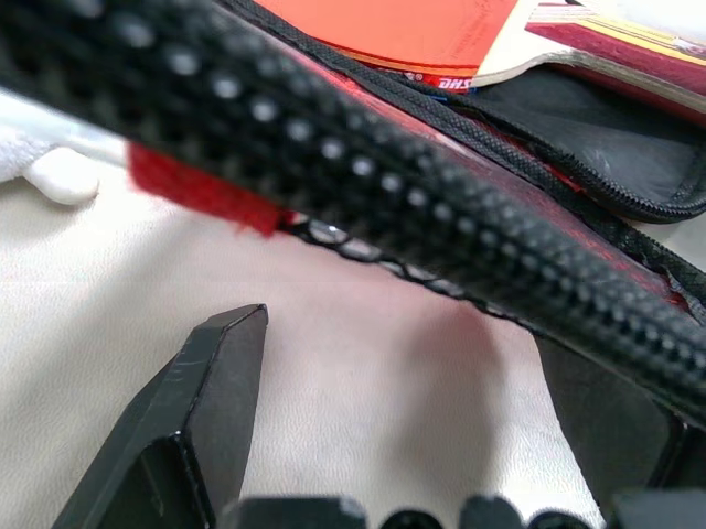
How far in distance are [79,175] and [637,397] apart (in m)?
0.131

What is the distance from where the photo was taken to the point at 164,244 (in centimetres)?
11.7

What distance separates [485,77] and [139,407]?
0.461 ft

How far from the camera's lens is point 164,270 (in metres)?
0.113

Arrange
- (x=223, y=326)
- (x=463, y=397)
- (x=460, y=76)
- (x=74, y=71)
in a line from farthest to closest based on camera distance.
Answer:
1. (x=460, y=76)
2. (x=463, y=397)
3. (x=223, y=326)
4. (x=74, y=71)

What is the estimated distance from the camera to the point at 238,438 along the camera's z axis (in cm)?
7.6

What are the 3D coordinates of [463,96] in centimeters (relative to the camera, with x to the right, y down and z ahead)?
(3.7, -5.7, 14.5)

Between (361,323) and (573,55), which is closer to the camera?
(361,323)

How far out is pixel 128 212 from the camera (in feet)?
0.392

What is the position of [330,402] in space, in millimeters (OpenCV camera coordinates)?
(-5, 32, 101)

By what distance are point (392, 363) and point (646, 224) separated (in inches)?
3.77

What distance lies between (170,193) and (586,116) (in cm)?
15.5

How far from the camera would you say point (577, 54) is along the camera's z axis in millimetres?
161

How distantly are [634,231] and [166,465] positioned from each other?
0.123 m

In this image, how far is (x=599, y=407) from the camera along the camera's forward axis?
0.243 ft

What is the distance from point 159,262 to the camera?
114 mm

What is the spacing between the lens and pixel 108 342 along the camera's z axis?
10.1 cm

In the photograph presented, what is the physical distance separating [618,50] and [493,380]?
5.49 inches

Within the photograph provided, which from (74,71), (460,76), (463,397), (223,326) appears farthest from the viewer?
(460,76)

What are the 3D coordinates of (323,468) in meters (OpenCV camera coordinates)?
(-0.006, 0.044, 0.093)

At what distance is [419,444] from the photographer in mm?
99

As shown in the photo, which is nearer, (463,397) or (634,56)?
(463,397)

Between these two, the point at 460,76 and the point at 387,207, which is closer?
the point at 387,207
